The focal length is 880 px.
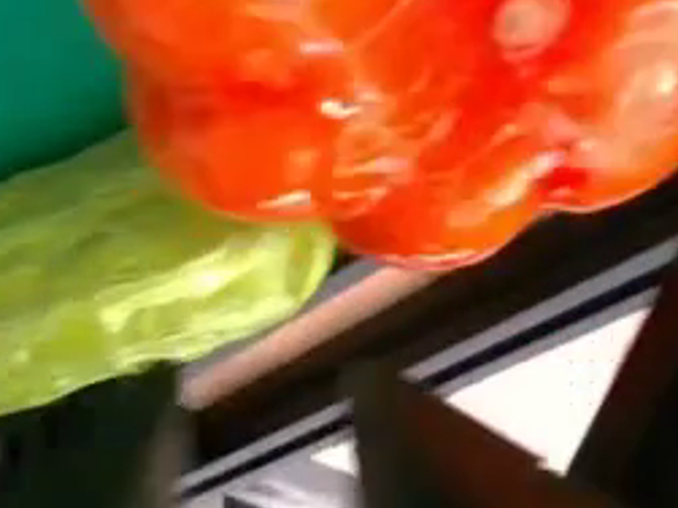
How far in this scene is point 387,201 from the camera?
0.361ft

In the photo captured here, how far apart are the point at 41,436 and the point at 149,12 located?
16.3 centimetres

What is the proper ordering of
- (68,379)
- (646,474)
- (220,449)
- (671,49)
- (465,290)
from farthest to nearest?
(220,449) → (465,290) → (68,379) → (646,474) → (671,49)

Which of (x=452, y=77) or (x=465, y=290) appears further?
(x=465, y=290)

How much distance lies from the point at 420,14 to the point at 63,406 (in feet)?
0.543

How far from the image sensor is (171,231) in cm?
15.9

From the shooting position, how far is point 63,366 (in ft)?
0.560

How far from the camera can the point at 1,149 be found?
0.583 feet

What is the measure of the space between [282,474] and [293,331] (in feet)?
0.186

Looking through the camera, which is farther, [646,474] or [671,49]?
[646,474]

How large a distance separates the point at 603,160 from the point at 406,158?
2.2 cm

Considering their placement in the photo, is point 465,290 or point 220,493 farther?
point 220,493

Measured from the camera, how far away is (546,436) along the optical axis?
0.915ft

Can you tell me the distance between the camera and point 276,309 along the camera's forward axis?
0.558ft

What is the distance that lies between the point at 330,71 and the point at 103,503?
0.175 ft

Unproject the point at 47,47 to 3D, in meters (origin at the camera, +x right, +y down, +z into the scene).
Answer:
(-0.055, -0.039, 0.157)

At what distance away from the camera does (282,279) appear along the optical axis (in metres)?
0.166

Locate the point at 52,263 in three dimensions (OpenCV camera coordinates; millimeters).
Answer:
(-55, 2, 162)

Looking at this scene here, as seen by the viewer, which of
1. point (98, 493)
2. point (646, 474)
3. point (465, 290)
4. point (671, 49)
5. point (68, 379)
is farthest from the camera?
point (465, 290)

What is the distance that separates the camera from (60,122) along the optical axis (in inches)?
6.83

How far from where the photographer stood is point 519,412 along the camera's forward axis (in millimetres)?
263

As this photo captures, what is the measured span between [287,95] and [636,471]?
6.7 centimetres

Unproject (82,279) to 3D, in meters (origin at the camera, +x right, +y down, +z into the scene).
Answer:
(-0.049, 0.005, 0.160)
